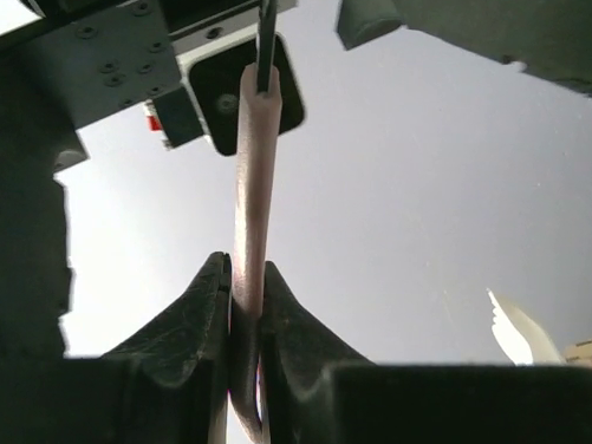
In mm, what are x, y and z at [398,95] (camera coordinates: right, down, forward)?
(142, -178, 722)

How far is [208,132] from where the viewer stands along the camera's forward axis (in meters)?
0.206

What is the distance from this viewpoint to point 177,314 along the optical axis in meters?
0.097

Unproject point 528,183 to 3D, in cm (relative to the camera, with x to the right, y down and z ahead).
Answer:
(28.5, -4.8, 65.1)

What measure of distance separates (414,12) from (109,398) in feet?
0.349

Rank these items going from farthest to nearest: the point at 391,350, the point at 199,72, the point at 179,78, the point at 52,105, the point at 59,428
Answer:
the point at 391,350
the point at 199,72
the point at 179,78
the point at 52,105
the point at 59,428

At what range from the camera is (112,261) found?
77.0 centimetres

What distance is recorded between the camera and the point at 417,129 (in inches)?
27.79

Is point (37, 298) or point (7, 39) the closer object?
point (37, 298)

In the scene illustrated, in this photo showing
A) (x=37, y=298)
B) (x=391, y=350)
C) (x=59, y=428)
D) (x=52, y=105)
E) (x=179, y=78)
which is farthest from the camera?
(x=391, y=350)

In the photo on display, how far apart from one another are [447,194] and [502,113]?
0.124 m

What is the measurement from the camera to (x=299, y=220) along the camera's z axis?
2.420 ft

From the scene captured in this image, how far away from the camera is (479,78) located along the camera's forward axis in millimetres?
689

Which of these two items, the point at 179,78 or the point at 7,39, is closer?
the point at 7,39

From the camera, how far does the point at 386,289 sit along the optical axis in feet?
2.249

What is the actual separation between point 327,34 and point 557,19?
73.9 centimetres

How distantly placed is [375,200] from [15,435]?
2.273ft

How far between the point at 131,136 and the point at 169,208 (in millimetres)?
136

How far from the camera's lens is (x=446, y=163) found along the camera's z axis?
2.256ft

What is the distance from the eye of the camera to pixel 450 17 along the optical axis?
0.101 m

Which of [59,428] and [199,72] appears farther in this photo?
[199,72]

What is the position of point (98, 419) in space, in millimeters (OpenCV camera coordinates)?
(-12, 12, 31)

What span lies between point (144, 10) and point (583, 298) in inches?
24.56
